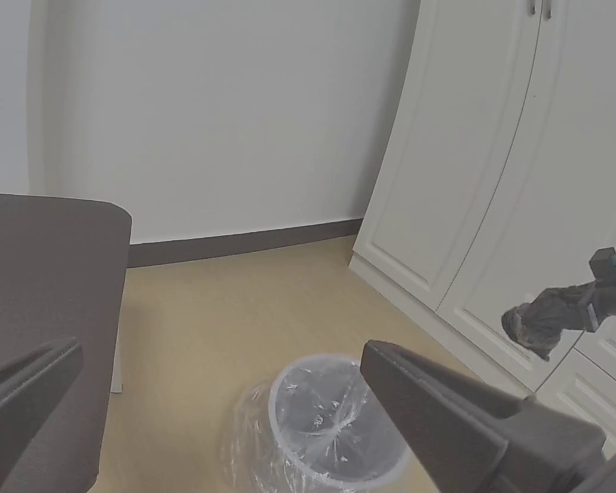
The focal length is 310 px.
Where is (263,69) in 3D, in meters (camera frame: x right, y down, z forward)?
(-0.112, -0.525, 0.820)

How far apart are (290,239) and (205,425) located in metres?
0.84

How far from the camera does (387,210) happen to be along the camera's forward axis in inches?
44.39

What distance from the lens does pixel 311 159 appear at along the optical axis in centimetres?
114.7

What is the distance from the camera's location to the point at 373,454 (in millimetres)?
479

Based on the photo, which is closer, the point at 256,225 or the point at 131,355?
the point at 131,355

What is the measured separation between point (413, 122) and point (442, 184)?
0.22 metres

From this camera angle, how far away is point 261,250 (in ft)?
4.05

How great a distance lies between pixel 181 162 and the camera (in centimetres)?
81.4

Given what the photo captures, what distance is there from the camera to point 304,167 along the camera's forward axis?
1.14m

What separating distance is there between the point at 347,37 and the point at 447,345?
3.570 ft

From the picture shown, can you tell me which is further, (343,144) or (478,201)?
(343,144)

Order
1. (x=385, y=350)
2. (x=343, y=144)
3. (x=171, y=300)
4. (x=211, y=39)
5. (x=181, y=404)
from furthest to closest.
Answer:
1. (x=343, y=144)
2. (x=171, y=300)
3. (x=211, y=39)
4. (x=181, y=404)
5. (x=385, y=350)

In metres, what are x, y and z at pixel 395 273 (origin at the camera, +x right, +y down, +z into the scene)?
(0.312, 0.100, 1.135)

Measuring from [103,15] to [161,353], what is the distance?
83.7 cm

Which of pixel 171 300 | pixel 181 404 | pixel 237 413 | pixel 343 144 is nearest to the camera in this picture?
pixel 237 413

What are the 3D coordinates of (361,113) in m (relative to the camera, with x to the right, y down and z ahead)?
(0.236, -0.522, 1.196)

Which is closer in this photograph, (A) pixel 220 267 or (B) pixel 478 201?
(B) pixel 478 201

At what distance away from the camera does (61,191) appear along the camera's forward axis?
62.6 cm

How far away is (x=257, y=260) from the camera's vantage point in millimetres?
1175

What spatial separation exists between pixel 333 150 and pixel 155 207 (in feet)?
2.35

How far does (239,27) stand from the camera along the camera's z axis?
0.70 m

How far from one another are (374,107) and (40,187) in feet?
4.01
